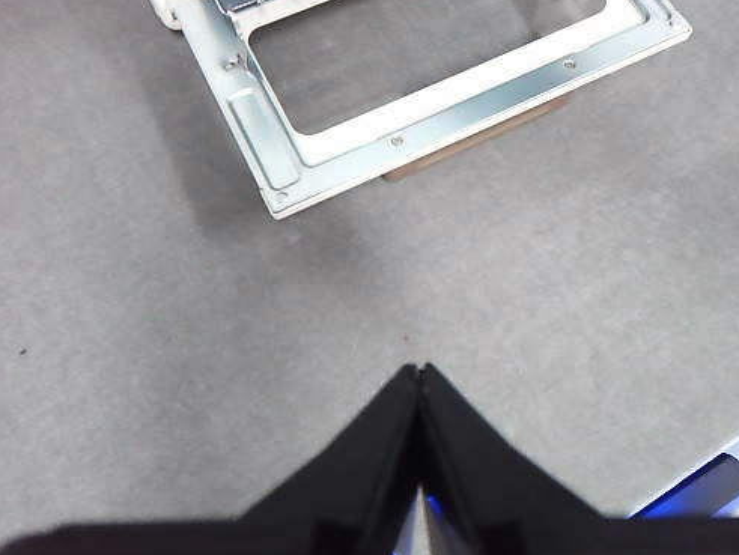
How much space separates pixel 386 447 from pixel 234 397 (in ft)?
1.044

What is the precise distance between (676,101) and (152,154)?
1.162 ft

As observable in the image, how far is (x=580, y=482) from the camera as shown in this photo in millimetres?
381

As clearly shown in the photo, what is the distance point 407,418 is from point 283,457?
29.9 centimetres

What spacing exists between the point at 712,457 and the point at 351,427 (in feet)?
1.155

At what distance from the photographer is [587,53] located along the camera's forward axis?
41.4 cm

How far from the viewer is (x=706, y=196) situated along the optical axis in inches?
17.02

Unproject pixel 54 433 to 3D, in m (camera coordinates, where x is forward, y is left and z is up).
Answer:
(0.398, 0.173, -0.086)

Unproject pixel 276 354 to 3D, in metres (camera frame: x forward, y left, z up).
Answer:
(0.409, 0.055, -0.045)

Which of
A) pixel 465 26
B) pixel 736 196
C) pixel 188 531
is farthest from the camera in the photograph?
pixel 465 26

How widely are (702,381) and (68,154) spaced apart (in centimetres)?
41.8

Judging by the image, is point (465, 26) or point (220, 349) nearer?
point (220, 349)

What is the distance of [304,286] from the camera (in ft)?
1.383

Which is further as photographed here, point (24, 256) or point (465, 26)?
point (465, 26)

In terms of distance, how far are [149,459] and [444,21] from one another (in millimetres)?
345

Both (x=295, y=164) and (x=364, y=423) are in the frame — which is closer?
(x=364, y=423)

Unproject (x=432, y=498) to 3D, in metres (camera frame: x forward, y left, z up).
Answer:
(0.107, -0.010, -0.034)

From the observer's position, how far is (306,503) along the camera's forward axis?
84mm

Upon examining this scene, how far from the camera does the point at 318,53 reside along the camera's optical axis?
477mm

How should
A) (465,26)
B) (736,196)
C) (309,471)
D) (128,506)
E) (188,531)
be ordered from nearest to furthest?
(188,531) < (309,471) < (128,506) < (736,196) < (465,26)

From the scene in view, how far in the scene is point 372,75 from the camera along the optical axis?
46.9 centimetres

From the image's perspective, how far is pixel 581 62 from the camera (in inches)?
16.21

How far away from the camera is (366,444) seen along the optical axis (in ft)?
0.322
